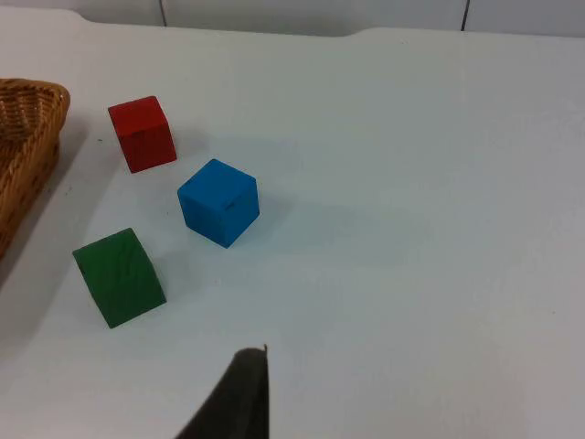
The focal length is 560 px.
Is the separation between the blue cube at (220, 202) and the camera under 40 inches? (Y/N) Y
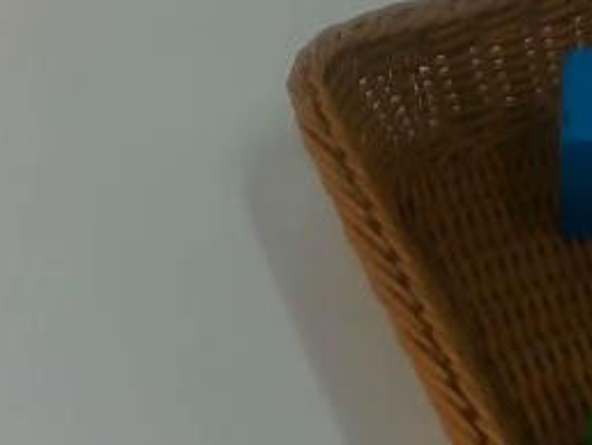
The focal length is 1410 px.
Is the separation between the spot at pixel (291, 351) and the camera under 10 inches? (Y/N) N
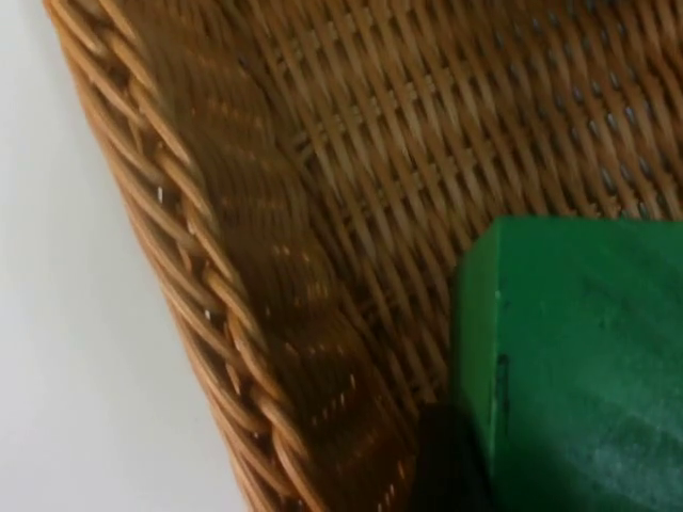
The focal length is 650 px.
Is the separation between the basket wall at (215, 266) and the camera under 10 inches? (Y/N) Y
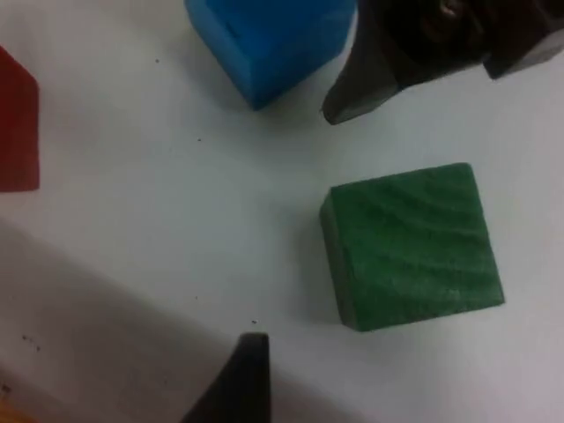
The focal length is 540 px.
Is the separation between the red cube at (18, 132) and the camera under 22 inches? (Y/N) Y
